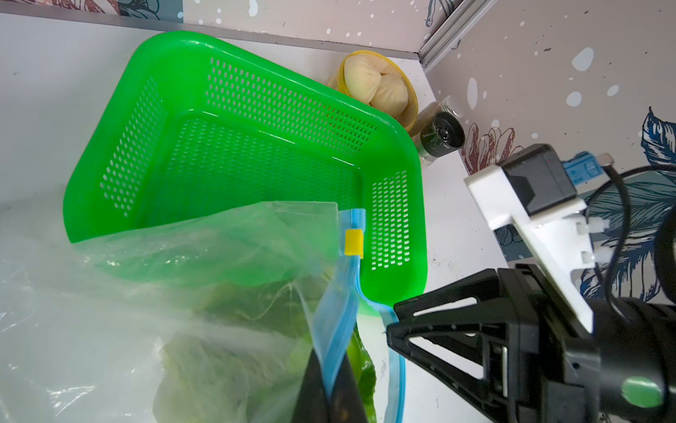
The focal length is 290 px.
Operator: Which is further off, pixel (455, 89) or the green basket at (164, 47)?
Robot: Pixel (455, 89).
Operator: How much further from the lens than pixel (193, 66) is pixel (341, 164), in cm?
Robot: 15.0cm more distance.
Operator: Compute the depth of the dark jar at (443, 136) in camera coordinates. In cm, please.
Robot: Around 44.2cm.
